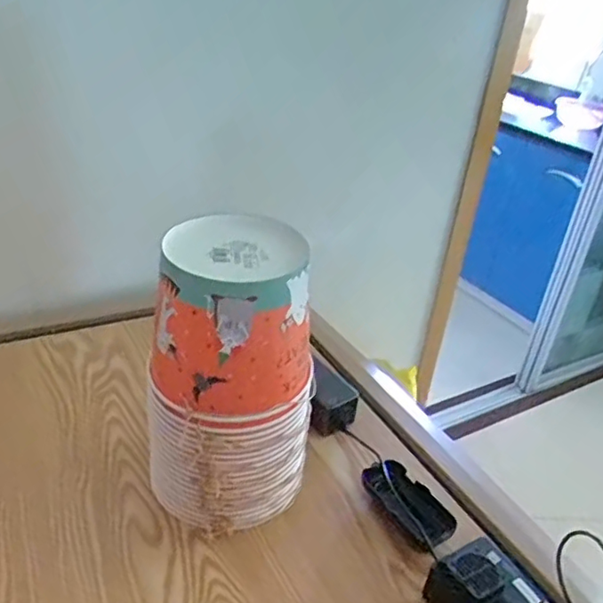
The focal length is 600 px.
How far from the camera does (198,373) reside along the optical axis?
1.676 feet

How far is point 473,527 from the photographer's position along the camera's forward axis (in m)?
0.618

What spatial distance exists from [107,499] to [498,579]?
1.275ft

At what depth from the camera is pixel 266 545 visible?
59.6 centimetres

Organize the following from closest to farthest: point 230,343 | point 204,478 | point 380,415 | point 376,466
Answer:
point 230,343 → point 204,478 → point 376,466 → point 380,415

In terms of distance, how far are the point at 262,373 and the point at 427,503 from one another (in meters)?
0.249

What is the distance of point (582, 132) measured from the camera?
2296mm

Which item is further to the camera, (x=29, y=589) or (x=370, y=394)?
(x=370, y=394)

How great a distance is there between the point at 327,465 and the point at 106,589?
0.867ft

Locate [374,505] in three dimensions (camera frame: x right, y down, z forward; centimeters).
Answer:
(7.7, 21.5, 63.0)

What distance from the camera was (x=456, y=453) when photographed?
736 millimetres

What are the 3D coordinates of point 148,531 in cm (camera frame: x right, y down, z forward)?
(-15.0, 22.7, 59.0)

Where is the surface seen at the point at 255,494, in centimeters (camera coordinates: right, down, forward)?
(-4.4, 18.8, 58.1)

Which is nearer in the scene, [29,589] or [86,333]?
[29,589]

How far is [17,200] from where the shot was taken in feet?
3.221

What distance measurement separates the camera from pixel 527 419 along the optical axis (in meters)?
2.073

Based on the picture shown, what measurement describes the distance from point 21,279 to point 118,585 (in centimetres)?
62.9

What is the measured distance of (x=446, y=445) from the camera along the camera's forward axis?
75.9 centimetres

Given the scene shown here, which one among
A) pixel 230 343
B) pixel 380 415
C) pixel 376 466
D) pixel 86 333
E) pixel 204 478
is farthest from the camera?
pixel 86 333

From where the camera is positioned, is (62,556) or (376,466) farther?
(376,466)

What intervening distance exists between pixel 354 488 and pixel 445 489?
10.2cm

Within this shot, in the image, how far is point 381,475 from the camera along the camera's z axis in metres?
0.646

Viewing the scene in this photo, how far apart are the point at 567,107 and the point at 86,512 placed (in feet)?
7.577
